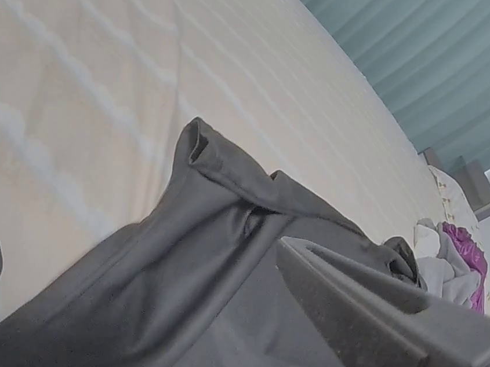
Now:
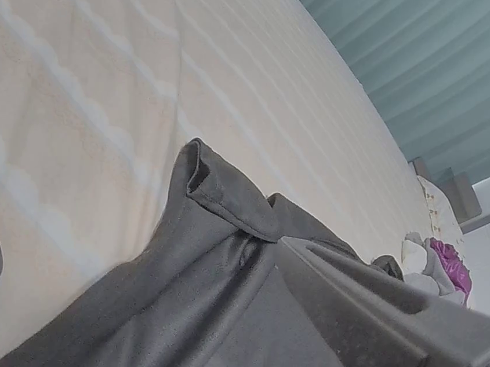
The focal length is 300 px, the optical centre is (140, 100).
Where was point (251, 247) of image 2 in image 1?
[254, 219]
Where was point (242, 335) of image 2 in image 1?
[250, 300]
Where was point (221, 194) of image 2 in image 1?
[221, 163]
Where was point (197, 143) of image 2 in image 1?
[197, 121]
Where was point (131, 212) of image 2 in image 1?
[138, 180]
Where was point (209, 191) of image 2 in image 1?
[209, 160]
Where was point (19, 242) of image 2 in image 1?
[37, 203]
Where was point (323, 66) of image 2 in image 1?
[325, 58]
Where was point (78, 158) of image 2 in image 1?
[88, 132]
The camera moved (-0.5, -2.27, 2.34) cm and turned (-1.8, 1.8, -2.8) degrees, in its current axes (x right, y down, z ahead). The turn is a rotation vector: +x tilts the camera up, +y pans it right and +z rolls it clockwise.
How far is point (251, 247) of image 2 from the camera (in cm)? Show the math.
Match in image 1: (254, 219)
Lens distortion: too large to triangulate
Depth by eye ≈ 22.2 cm
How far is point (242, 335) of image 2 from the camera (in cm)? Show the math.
Match in image 1: (250, 300)
Lens distortion: too large to triangulate
Depth by eye ≈ 17.8 cm
